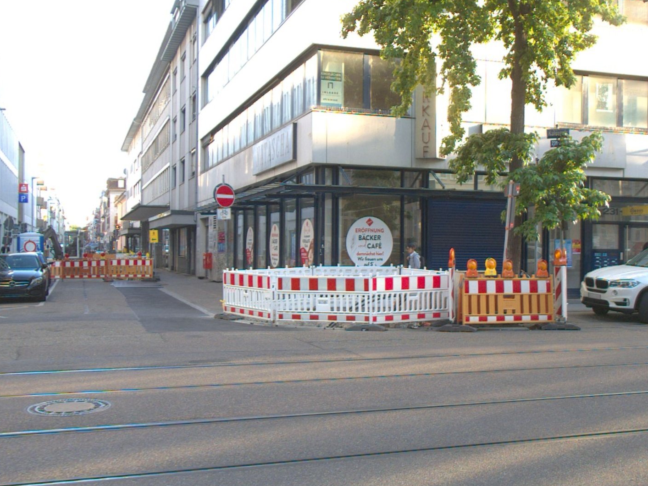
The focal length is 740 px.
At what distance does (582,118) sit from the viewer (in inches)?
921

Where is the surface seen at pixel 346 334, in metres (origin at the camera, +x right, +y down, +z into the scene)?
(0.42, 1.65, 14.12)

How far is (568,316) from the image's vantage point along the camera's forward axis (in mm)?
17450

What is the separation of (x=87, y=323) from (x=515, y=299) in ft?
29.8

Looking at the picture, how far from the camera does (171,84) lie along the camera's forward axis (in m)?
50.6

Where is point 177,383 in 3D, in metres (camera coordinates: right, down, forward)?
(-1.72, 1.57, 8.69)

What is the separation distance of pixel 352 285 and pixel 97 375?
23.5 feet

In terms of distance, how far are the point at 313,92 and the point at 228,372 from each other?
12287 millimetres

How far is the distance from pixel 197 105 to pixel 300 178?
17.9m

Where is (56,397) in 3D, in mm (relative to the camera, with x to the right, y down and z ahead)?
(-2767, 1523, 7647)

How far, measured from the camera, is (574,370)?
9555 millimetres

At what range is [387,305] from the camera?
1810cm

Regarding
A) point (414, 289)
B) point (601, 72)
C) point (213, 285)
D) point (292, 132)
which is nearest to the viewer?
point (414, 289)

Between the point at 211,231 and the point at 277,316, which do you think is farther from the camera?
the point at 211,231

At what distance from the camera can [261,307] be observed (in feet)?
53.1

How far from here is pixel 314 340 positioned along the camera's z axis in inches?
504

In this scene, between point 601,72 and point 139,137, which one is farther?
point 139,137

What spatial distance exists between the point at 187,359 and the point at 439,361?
11.6 ft

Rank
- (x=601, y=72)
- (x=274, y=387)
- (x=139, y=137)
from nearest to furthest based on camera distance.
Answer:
(x=274, y=387), (x=601, y=72), (x=139, y=137)

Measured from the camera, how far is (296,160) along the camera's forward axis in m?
21.2

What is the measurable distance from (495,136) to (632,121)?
8917mm

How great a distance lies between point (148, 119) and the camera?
6757 cm

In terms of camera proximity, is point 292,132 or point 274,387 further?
point 292,132
